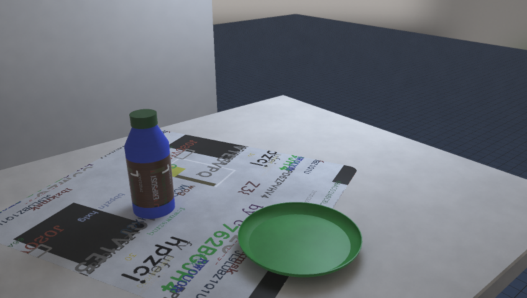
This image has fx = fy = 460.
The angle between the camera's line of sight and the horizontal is 24°.
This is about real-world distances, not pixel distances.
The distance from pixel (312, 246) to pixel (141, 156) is 211 mm.
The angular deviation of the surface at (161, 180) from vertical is 0°.
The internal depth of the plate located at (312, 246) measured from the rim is 10 mm.
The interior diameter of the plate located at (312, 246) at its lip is 130 mm.
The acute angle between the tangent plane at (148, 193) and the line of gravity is 0°.
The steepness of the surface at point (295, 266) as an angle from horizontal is 0°.
